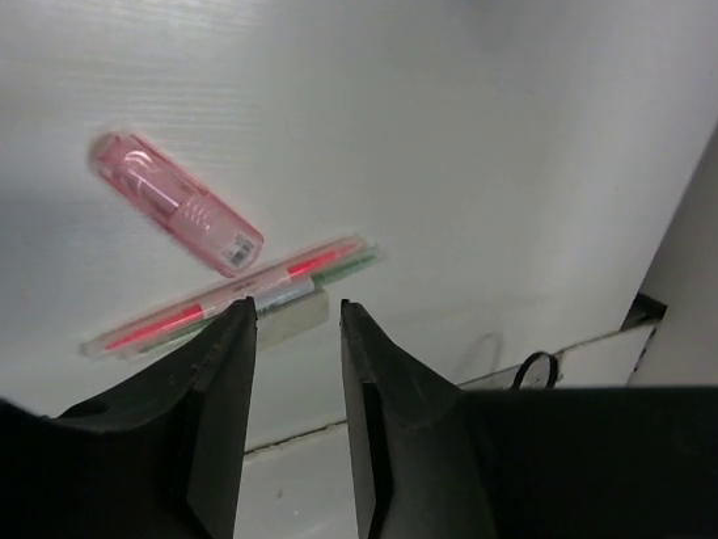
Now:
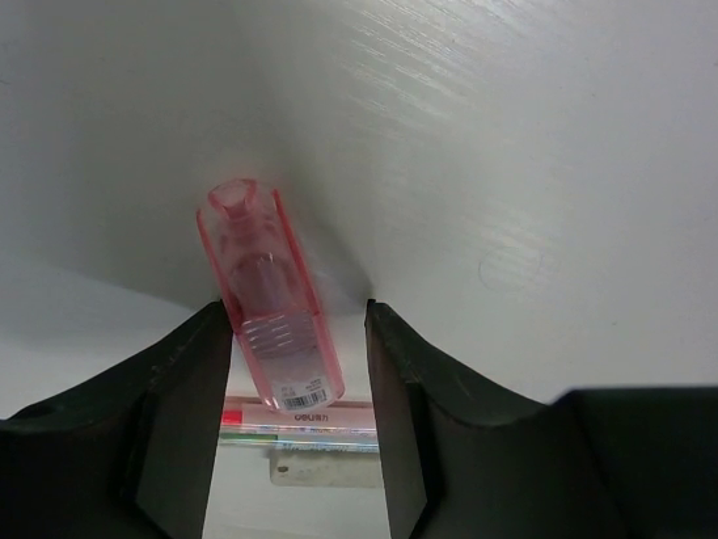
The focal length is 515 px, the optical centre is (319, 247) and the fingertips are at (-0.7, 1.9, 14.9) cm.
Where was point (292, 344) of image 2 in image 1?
[206, 218]
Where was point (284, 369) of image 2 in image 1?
[214, 238]
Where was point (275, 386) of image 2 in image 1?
[217, 254]
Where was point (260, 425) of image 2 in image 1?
[216, 305]
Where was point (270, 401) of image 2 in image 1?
[222, 266]
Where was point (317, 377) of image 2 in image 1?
[237, 233]
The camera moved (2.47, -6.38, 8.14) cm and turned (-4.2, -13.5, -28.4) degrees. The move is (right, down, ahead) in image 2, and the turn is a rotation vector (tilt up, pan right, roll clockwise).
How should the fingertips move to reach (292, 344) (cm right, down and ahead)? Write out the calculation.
In image 1: (206, 218)
Lens distortion: small
With the camera's turn undone = (206, 218) rotated by (4.2, 13.5, 28.4) degrees = (360, 162)
Disparity in y = 162 - 344 = -182 px
Pixels from centre = 162 - 247 = -85 px
Depth = (focal length * move down - pixels from centre * move ahead) / disparity = (515 * (-6.38) - (-85) * 8.14) / (-182) = (-3285.7 - (-691.9)) / (-182) = -2593.8 / (-182) = 14.3 cm
Right of the camera = (x - centre x) * depth / focal length = (292 - 319) * 14.3 / 515 = -0.7 cm
Down from the camera = (y - centre y) * depth / focal length = (344 - 247) * 14.3 / 515 = 2.7 cm
Offset = (right, down, depth) - fingertips = (-0.7, 2.7, 14.3) - (-0.7, 1.9, 14.9) = (0.0, 0.8, -0.6) cm
Between the fingers? yes
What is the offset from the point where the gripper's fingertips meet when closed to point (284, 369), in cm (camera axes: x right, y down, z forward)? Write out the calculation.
In image 1: (214, 238)
Lens distortion: small
With the camera's turn undone = (214, 238) rotated by (4.2, 13.5, 28.4) degrees = (358, 183)
Disparity in y = 183 - 369 = -186 px
Pixels from centre = 183 - 247 = -64 px
Depth = (focal length * move down - pixels from centre * move ahead) / disparity = (515 * (-6.38) - (-64) * 8.14) / (-186) = (-3285.7 - (-520.96)) / (-186) = -2764.74 / (-186) = 14.9 cm
Right of the camera = (x - centre x) * depth / focal length = (284 - 319) * 14.9 / 515 = -1.0 cm
Down from the camera = (y - centre y) * depth / focal length = (369 - 247) * 14.9 / 515 = 3.5 cm
Offset = (right, down, depth) - fingertips = (-1.0, 3.5, 14.9) - (-0.7, 1.9, 14.9) = (-0.3, 1.6, 0.0) cm
Between the fingers? maybe
